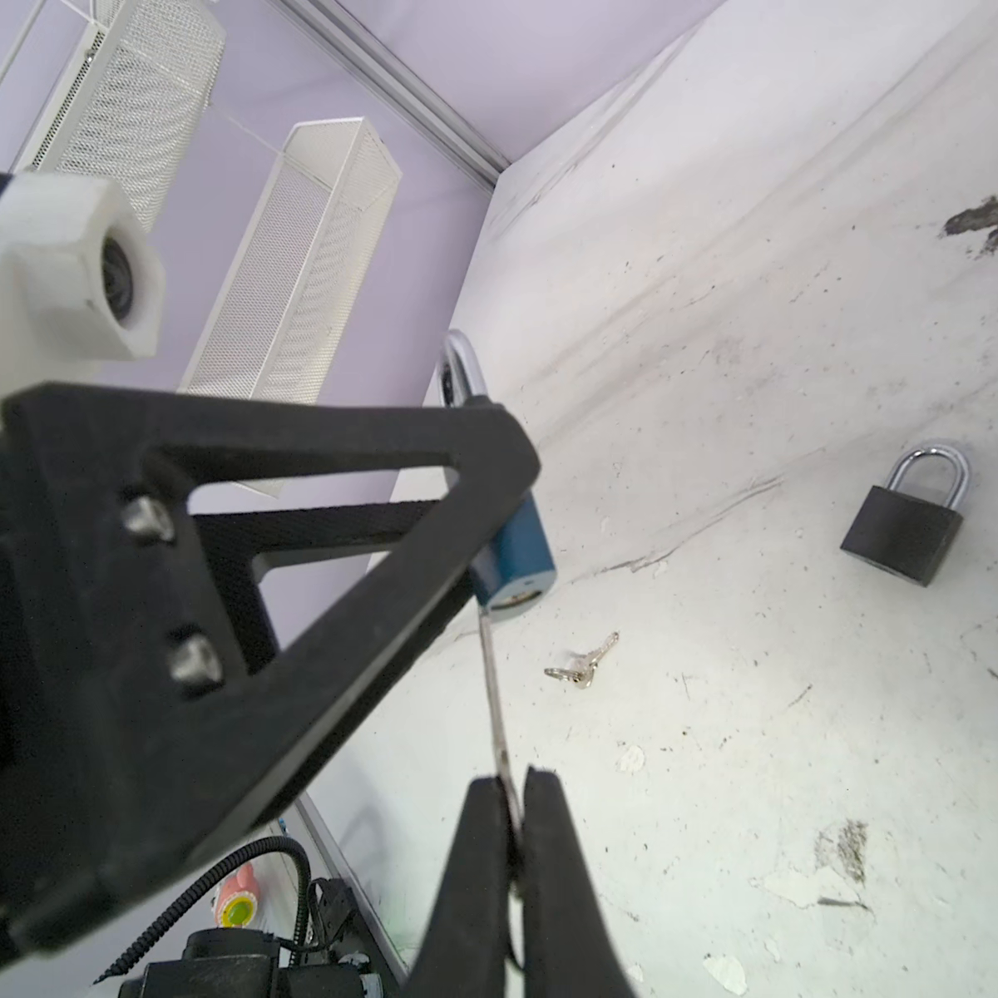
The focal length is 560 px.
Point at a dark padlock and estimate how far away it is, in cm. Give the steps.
Location: (904, 528)
Edge pixels: (883, 569), (947, 445)
Apparent size = √((947 − 883)² + (569 − 445)²) = 140 px
Real size ≈ 5.3 cm
Distance = focal length × real size / apparent size = 560 × 5.3 / 140 = 21.2 cm
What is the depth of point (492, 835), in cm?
7.7
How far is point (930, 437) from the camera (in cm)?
23.0
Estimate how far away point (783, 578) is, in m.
0.256
